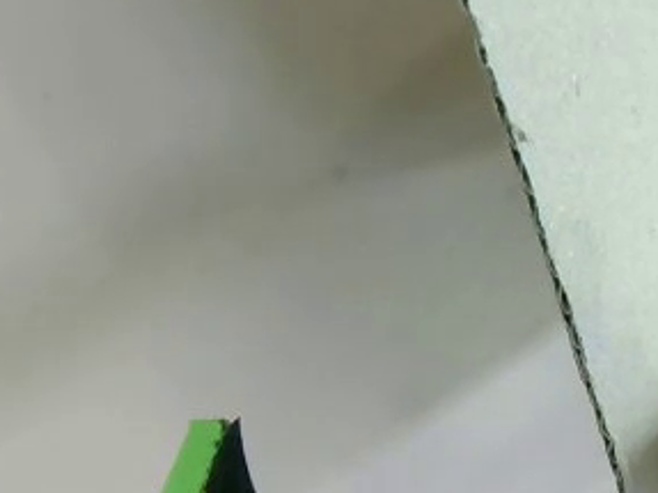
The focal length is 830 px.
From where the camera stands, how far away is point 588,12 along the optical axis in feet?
0.322

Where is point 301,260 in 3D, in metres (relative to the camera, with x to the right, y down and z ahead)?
(-0.009, 0.004, 0.254)

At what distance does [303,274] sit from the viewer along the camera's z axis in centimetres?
25.7

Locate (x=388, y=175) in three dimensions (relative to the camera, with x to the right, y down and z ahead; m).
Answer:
(0.018, -0.022, 0.254)

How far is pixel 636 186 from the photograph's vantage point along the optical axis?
11.3 centimetres

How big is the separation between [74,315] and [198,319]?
38 mm

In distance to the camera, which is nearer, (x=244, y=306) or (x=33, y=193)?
(x=33, y=193)

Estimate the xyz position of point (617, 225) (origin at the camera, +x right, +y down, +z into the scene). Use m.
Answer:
(0.041, -0.003, 0.113)

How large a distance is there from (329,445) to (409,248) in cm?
7.7

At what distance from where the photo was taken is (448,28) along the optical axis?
0.795 ft

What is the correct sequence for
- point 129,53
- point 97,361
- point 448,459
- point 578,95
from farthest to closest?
point 448,459, point 97,361, point 129,53, point 578,95

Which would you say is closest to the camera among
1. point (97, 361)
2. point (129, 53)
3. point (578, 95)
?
point (578, 95)

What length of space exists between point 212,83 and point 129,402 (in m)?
0.101

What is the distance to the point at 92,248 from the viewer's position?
228 mm

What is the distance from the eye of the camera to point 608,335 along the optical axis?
0.118 metres

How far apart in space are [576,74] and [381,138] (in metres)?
0.150

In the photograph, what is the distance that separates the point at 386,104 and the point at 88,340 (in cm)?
11.3

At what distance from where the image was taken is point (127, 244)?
0.757 ft

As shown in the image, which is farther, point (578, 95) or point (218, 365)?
point (218, 365)

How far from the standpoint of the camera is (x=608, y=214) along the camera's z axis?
0.363 ft

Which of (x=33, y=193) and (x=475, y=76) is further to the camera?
(x=475, y=76)

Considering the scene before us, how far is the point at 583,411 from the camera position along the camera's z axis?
0.336 meters

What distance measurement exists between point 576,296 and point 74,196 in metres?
0.151
